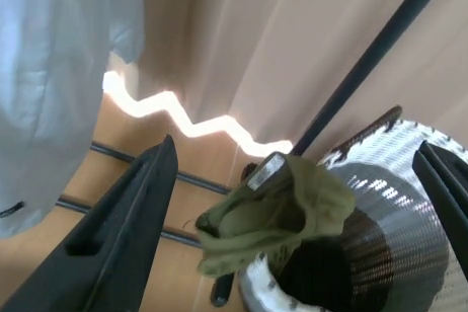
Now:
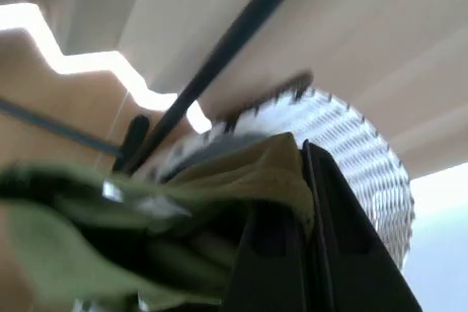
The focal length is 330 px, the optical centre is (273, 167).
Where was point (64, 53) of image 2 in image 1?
[193, 122]
